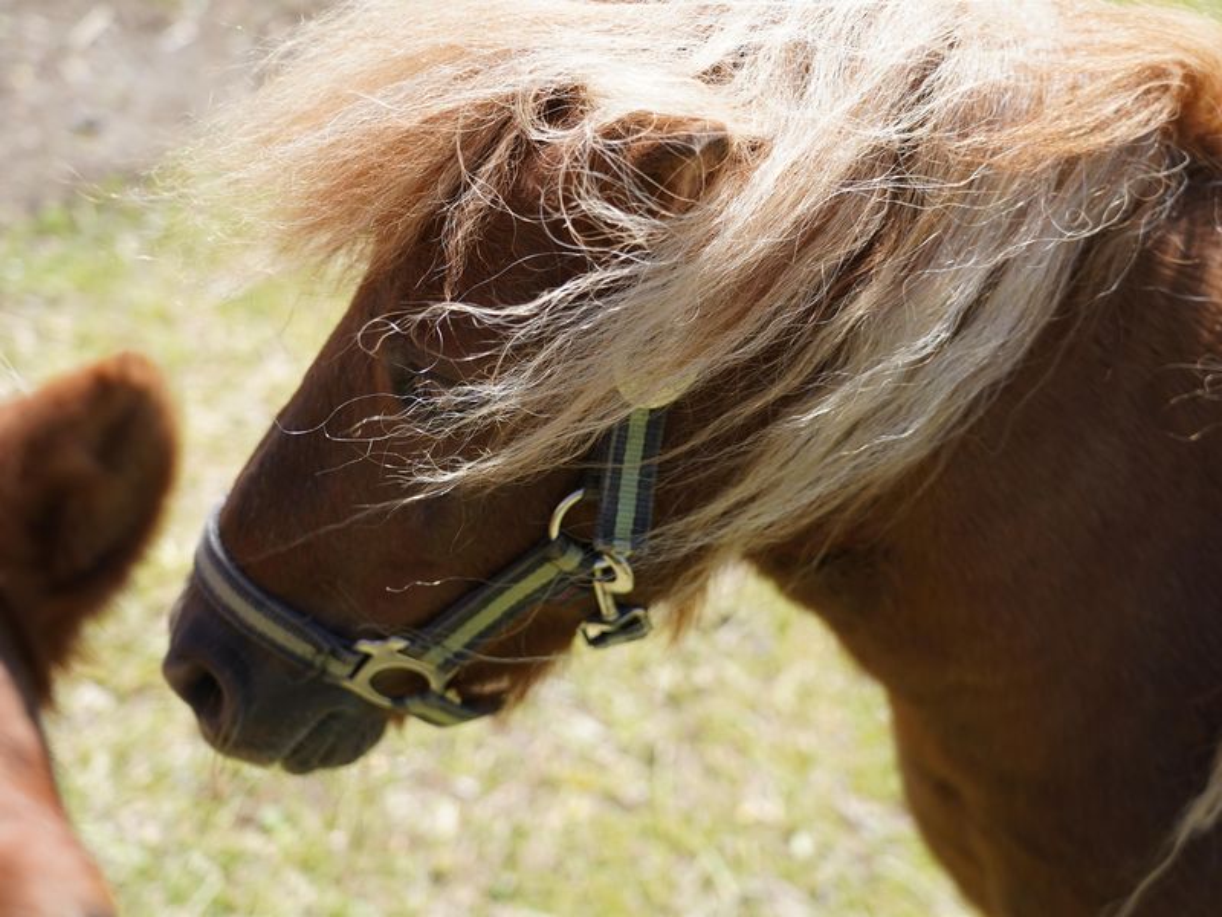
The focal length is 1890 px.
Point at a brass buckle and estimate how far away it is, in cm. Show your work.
Pixel: (390, 664)
Edges: (341, 682), (448, 676)
Apparent size = √((448 - 341)² + (682 - 676)²) = 107 px
True size ≈ 5.7 cm
Depth = focal length · true size / apparent size = 1890 · 5.7 / 107 = 100.7 cm
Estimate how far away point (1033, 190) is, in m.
0.888
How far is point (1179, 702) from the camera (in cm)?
93.4
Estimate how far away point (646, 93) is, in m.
0.865
